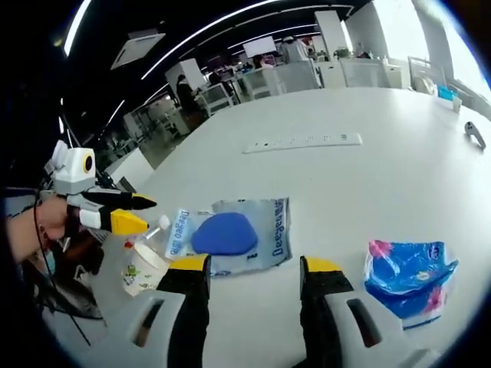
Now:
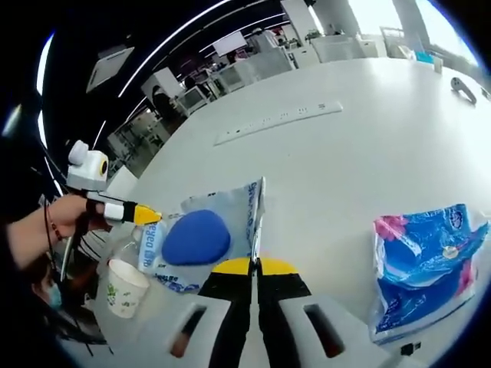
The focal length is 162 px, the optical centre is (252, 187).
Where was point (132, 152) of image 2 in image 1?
[145, 136]
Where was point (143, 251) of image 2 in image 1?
[171, 240]
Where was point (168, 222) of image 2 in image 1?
[197, 218]
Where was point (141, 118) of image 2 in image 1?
[159, 103]
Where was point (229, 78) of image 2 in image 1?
[255, 82]
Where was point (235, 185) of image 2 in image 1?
[262, 195]
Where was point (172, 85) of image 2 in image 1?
[196, 77]
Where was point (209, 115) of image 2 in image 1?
[236, 119]
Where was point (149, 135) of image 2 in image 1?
[166, 122]
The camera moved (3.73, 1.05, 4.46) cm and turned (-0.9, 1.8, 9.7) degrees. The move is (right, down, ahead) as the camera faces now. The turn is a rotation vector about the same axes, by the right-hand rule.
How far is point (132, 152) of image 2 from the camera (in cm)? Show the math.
In image 1: (145, 136)
Lens distortion: too large to triangulate
Depth by eye: about 419.6 cm
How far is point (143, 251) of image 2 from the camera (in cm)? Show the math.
In image 1: (171, 240)
Lens distortion: too large to triangulate
Depth by eye: about 20.2 cm
